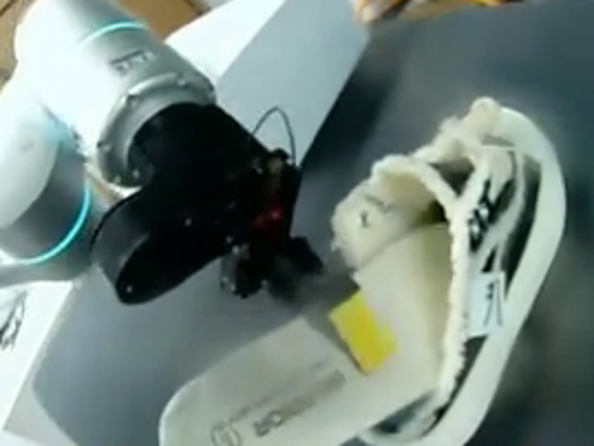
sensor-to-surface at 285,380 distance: 21.5 centimeters
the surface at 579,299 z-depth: 25.5 centimeters
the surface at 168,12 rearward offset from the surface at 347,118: 104.3 centimeters
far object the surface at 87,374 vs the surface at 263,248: the surface at 87,374
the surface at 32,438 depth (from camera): 100.0 centimeters
